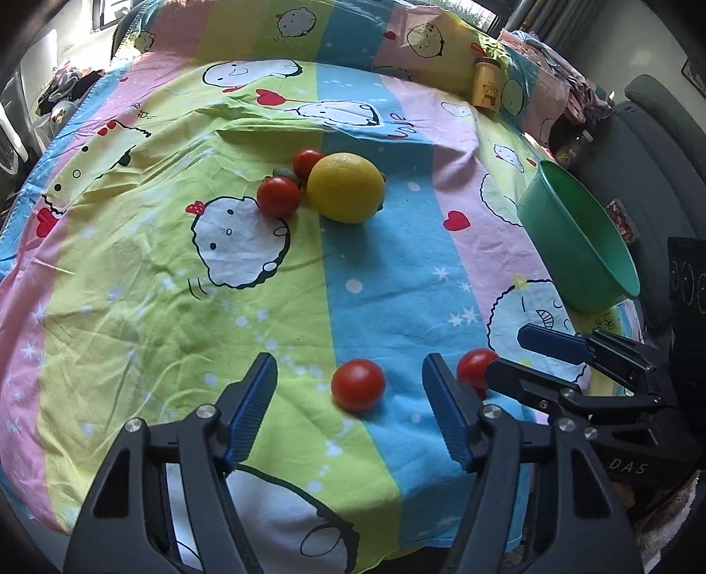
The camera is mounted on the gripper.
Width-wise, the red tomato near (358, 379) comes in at 0.029m.
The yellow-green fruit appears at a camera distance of 0.170m.
